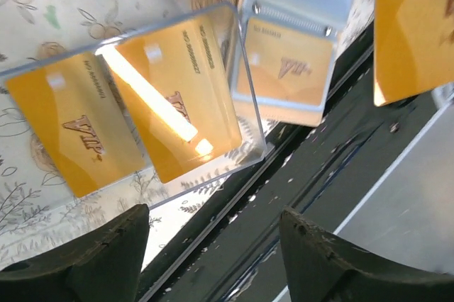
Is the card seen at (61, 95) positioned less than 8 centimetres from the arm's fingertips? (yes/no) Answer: no
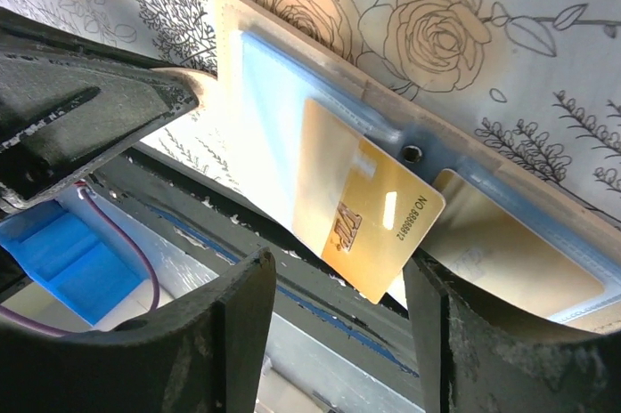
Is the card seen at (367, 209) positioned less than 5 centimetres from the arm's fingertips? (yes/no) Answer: yes
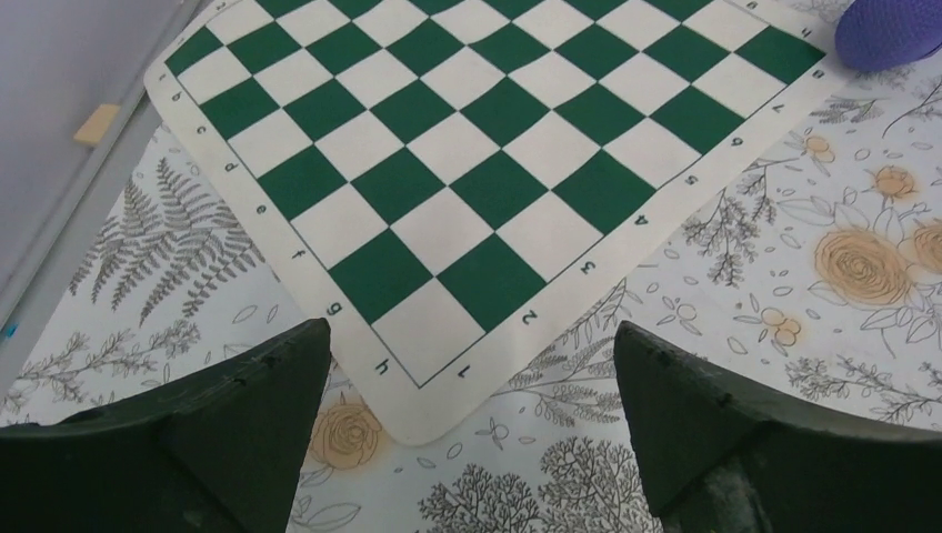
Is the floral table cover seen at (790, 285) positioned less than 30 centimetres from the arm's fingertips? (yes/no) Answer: yes
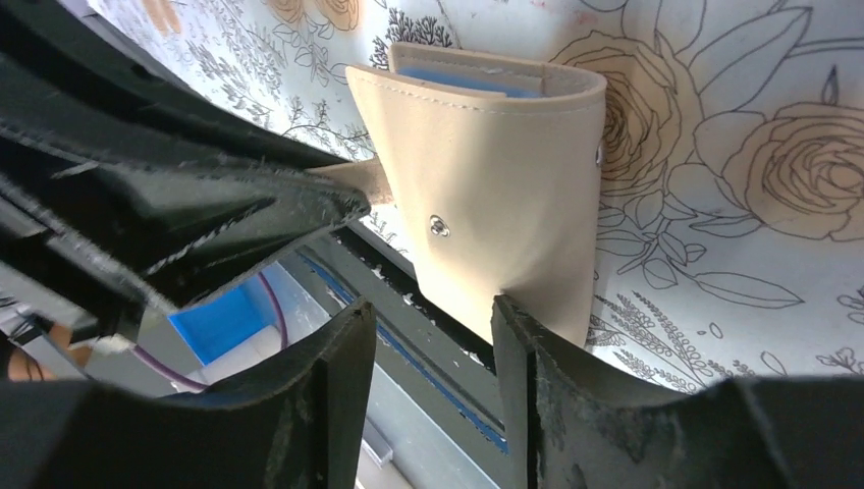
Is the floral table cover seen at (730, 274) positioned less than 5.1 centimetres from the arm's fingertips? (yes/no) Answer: no
